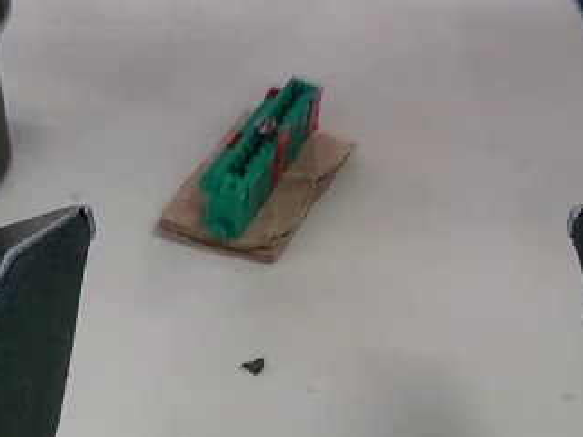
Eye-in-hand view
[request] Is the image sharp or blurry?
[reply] The image is somewhat blurry and low in detail.
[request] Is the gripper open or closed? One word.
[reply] Open
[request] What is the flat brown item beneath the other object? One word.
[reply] Cardboard
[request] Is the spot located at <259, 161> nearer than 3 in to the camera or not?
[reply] No
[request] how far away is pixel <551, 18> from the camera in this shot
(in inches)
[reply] 10.3
